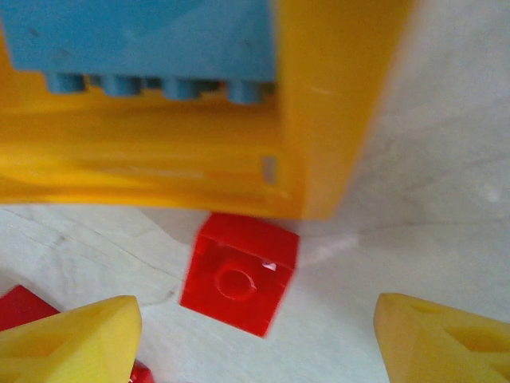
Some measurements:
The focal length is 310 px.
- Knock the lone red brick near (239, 271) into the blue brick near (135, 40): which way does the blue brick near (135, 40) go on camera, left or right?
- left
- After exchanging the positions of the blue brick near (135, 40) and the lone red brick near (239, 271), would the camera see the lone red brick near (239, 271) as the nearer of the two?
- yes
- Dragging a cursor across the photo from the right edge to the left edge, which would it pass first, the lone red brick near (239, 271) or the blue brick near (135, 40)?
- the lone red brick
- Suppose someone stood far beyond both objects, looking straight back toward the camera. Which would be farther from them, the blue brick near (135, 40) or the lone red brick near (239, 271)?
- the blue brick
